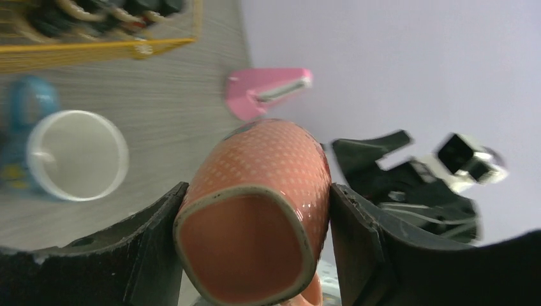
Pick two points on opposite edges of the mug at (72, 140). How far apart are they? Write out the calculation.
True span: about 11.5 cm
Edge pixels: (7, 132), (127, 148)
Span in the image = sqrt((127 - 7)^2 + (148 - 132)^2) = 121 px
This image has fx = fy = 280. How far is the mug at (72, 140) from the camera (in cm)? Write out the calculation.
Distance from the camera = focal length * true span / span in the image = 280 * 11.5 / 121 = 26.6 cm
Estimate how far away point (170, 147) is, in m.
0.484
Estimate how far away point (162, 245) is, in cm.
9.5
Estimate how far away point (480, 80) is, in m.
0.670
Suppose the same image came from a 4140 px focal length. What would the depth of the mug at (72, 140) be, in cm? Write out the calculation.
Distance from the camera = focal length * true span / span in the image = 4140 * 11.5 / 121 = 393.5 cm
